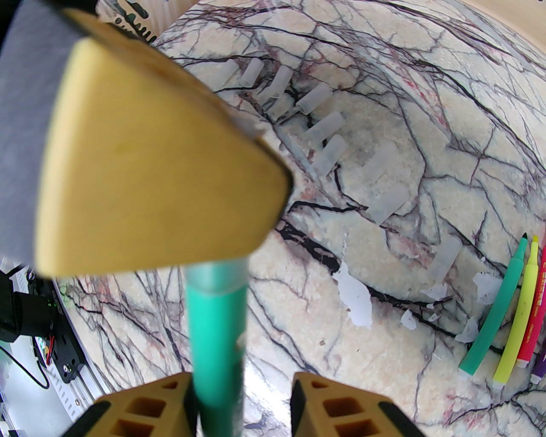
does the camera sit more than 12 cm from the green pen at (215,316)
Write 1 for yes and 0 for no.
0
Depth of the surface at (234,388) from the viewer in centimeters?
7.6
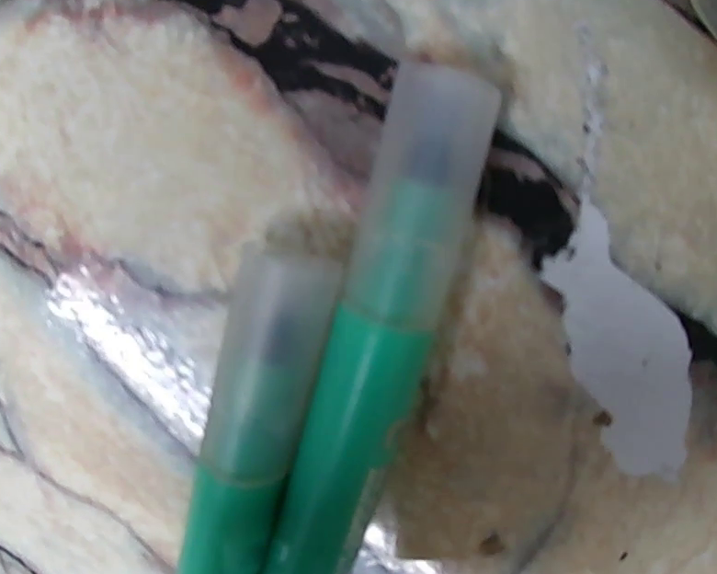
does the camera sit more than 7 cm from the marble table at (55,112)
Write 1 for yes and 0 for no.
1
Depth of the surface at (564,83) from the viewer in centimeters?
8.8
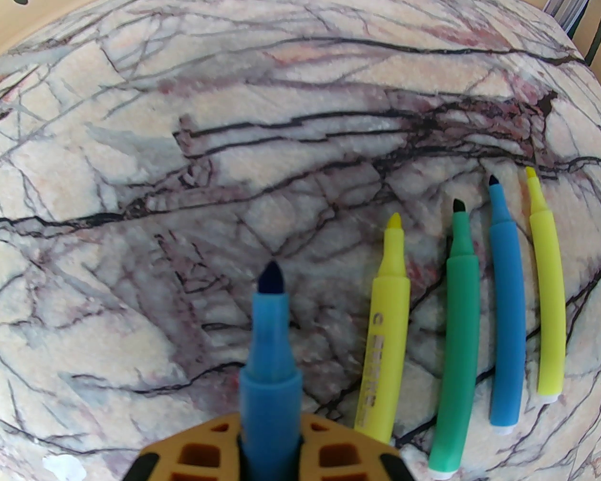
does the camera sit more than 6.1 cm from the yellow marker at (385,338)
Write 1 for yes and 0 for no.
1
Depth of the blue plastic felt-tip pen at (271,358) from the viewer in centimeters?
6.1
